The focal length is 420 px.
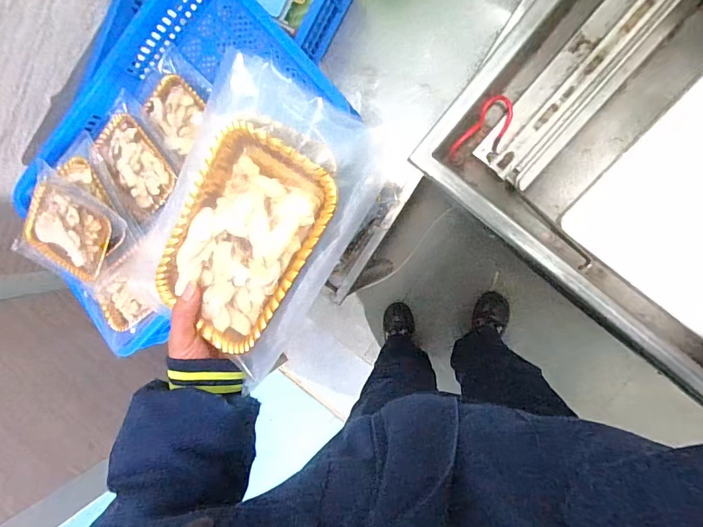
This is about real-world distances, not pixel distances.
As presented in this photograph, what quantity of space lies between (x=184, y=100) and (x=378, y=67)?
370 millimetres

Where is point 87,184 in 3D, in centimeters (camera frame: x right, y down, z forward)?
(-46.4, -13.8, 70.7)

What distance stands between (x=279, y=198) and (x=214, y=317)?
5.01 inches

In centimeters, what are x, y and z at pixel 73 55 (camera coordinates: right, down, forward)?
(-55.2, -41.2, 79.6)

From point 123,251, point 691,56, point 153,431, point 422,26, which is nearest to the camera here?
point 153,431

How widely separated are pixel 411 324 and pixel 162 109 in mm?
890

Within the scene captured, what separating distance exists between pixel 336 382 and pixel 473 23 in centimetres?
106.2

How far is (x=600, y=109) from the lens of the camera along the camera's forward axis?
1.455 ft

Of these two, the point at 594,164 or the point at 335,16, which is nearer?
the point at 594,164

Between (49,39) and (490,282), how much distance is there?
1.16 meters

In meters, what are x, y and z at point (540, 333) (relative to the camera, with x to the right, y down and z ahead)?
(0.512, 0.193, 1.187)

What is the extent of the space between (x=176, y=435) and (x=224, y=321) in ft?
0.34

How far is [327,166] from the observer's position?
0.36m

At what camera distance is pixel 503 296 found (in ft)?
3.95

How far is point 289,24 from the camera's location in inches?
30.77

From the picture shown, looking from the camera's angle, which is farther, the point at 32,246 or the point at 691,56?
the point at 32,246

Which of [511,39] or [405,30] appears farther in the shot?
[405,30]

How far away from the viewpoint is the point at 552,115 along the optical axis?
41.3 cm

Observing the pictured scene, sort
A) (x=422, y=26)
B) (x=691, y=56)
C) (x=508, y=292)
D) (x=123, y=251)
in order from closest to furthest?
1. (x=691, y=56)
2. (x=123, y=251)
3. (x=422, y=26)
4. (x=508, y=292)

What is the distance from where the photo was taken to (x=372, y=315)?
4.273ft

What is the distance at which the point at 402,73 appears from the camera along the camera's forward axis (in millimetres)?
791

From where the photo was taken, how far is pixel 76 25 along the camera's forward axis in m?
0.77

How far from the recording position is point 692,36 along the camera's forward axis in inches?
16.36
